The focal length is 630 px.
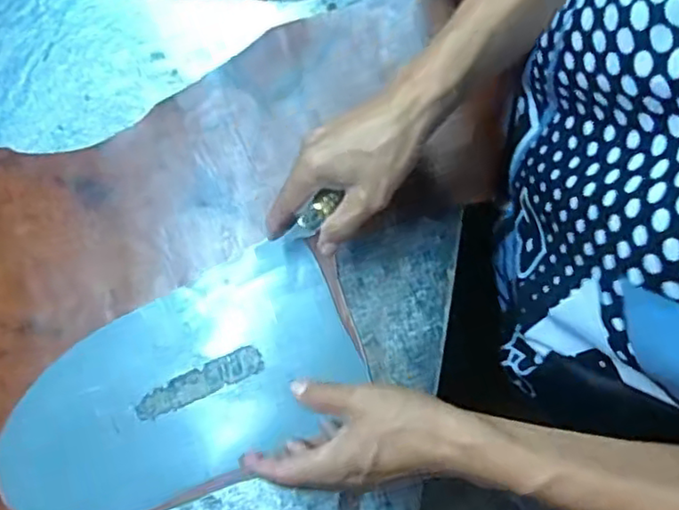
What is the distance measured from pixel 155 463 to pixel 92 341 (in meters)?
0.115

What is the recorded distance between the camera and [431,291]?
51.6cm

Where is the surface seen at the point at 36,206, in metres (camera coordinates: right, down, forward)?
(-0.274, -0.043, 0.574)

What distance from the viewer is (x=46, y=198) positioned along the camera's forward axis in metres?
0.574

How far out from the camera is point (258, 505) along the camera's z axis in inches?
19.22

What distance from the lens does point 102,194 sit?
56.9cm

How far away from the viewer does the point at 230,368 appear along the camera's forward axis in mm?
515

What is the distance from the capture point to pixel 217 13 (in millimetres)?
609

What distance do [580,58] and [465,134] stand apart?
0.203 meters

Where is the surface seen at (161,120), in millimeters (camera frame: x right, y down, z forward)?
(-163, -122, 581)

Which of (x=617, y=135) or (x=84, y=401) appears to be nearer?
(x=617, y=135)

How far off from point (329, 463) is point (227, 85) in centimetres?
35.3

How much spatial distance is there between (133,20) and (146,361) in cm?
32.8

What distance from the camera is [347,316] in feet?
1.679

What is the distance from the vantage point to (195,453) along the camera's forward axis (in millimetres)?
501

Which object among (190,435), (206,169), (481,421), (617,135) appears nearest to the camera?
(617,135)

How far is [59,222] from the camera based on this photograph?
56.7cm

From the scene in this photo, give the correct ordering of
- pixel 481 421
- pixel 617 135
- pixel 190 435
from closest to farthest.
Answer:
pixel 617 135
pixel 481 421
pixel 190 435

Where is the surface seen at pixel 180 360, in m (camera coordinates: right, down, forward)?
(-0.132, 0.087, 0.522)

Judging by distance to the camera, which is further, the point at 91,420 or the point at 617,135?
the point at 91,420

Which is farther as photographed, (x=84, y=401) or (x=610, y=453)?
(x=84, y=401)

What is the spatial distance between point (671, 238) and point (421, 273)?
0.856ft

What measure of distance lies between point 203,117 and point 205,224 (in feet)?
0.332
